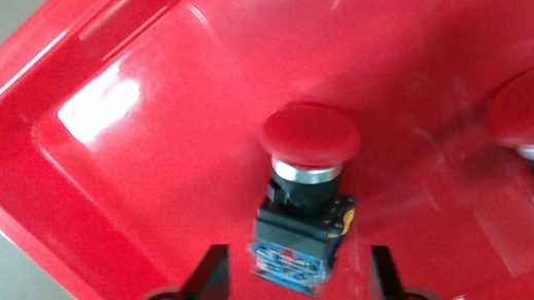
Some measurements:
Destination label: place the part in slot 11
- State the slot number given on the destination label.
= The label gives slot 11.
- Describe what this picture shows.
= A red mushroom-head push button with a metal collar and a dark switch body lies in a shiny red tray, with dark gripper fingers at the bottom edge and part of another red rounded object at the right.
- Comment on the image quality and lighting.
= The image is somewhat blurry, with a bright glare reflecting off the surface at the upper left.
- How far is the red button at (305, 194) from the end of the gripper fingers in meters? Number only.
= 0.034
